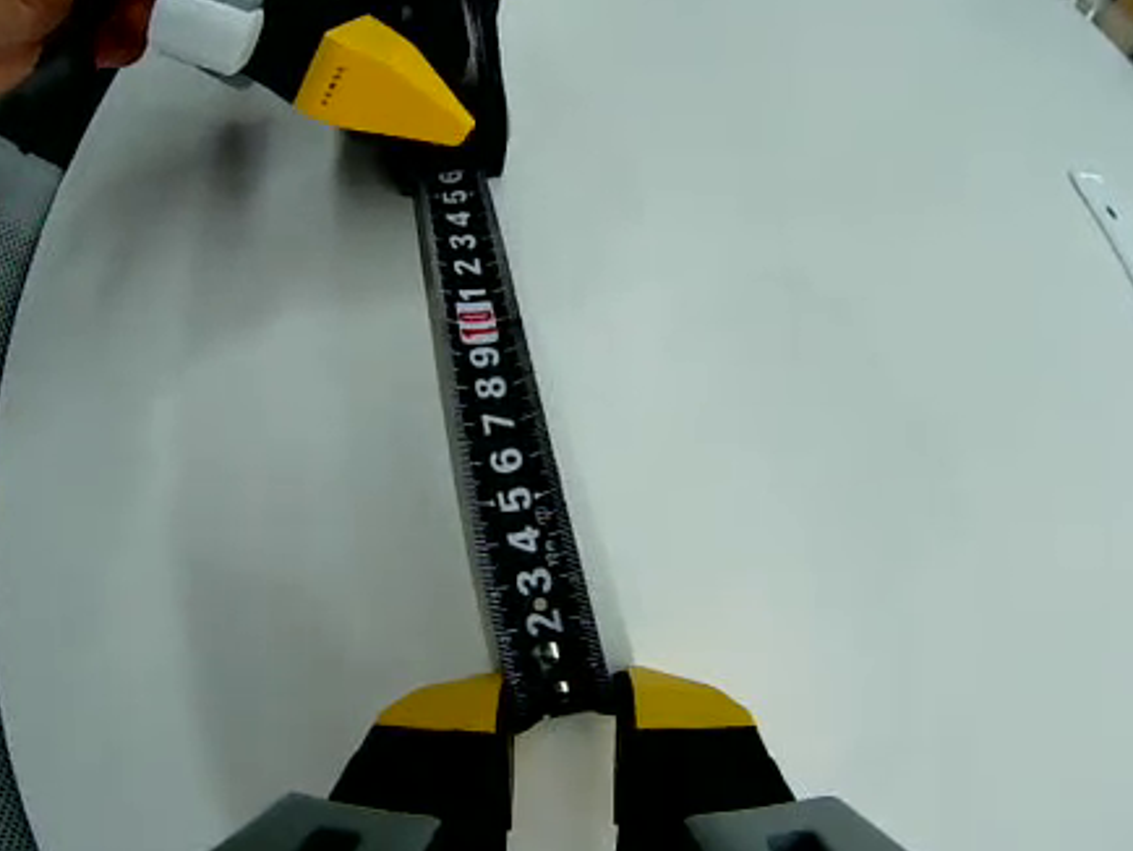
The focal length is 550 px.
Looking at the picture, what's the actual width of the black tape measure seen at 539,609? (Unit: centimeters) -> 2.2 centimeters
